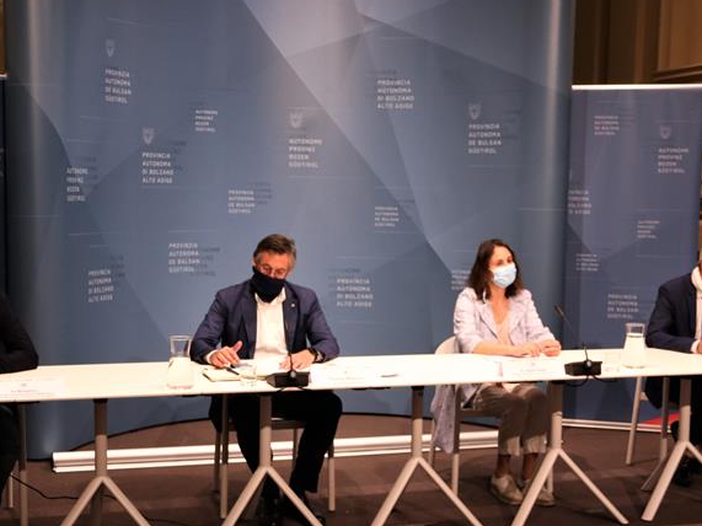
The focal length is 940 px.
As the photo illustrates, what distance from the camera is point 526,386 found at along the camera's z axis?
4176mm

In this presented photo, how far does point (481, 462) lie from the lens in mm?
4859

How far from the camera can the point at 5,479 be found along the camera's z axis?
11.4ft

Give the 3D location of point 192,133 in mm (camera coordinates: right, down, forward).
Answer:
(-879, -718, 5209)

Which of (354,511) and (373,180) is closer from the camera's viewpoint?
(354,511)

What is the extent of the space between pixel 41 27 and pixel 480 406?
2742 mm

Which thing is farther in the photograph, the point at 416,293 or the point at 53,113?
the point at 416,293

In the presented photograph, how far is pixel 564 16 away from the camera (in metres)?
5.33

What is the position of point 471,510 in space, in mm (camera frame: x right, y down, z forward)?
(521, 1072, 4100)

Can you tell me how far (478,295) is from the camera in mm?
4285

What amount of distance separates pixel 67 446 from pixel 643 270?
334 centimetres

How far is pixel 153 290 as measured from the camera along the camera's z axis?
17.1 ft

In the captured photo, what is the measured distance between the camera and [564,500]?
4.21 metres

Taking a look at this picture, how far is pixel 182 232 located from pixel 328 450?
187 centimetres

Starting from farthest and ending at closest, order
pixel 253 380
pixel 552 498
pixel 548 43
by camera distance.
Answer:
pixel 548 43, pixel 552 498, pixel 253 380

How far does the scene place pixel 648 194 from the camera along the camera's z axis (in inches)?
214

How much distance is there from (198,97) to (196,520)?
238 cm

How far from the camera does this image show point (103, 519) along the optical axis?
3882mm

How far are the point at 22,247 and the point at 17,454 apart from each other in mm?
1349

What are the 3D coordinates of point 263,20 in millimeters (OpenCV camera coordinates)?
(-491, -1364, 5298)

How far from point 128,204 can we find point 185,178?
0.37 m

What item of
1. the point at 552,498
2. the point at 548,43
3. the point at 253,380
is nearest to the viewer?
the point at 253,380

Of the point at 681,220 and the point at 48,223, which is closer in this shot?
the point at 48,223
